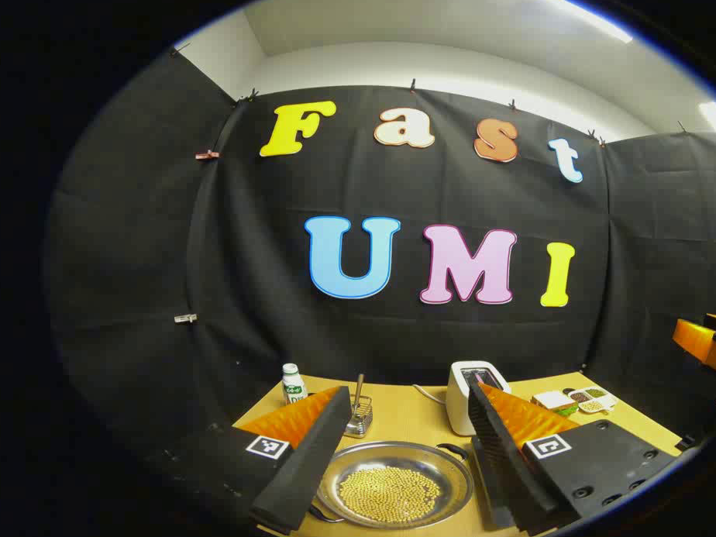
How far away from the viewer does the spot at pixel (425, 287) sit? (in centimeters) Leave out the unit.
=> 86.3
I'd like the distance from the camera to the spot at pixel (415, 337). (in centimeters) Leave out the unit.
=> 86.7
Need the farther of the spot at pixel (371, 225) and the spot at pixel (466, 453) from the camera.
=> spot at pixel (371, 225)
please estimate depth for the spot at pixel (356, 95)
(in centimeters) Leave out the unit.
=> 91.0
Tell me the distance from the camera to the spot at pixel (227, 284). (in centimeters) Leave out the unit.
=> 93.3
